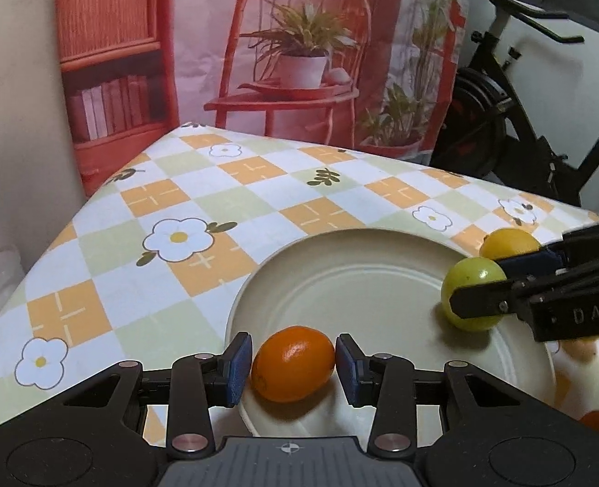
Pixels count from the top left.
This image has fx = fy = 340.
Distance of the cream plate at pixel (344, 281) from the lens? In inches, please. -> Maybe 9.0 inches.
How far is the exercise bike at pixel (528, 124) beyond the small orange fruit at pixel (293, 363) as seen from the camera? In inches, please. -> The exercise bike at pixel (528, 124) sits 34.7 inches further back.
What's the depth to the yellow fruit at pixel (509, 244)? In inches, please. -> Approximately 8.8 inches.
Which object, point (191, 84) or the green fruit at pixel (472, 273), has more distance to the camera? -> point (191, 84)
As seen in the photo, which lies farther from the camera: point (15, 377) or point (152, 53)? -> point (152, 53)
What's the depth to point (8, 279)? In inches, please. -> I'd say 28.3 inches.
